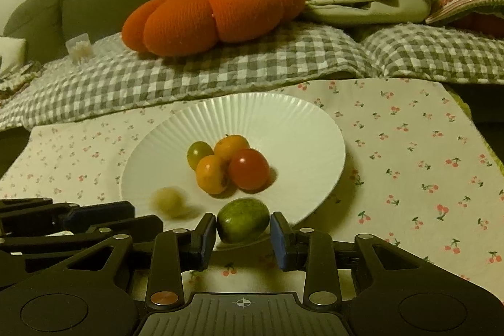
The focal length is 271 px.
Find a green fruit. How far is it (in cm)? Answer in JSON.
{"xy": [243, 220], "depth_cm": 13.4}
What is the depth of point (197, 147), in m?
0.270
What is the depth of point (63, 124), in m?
0.469
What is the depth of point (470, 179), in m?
0.195
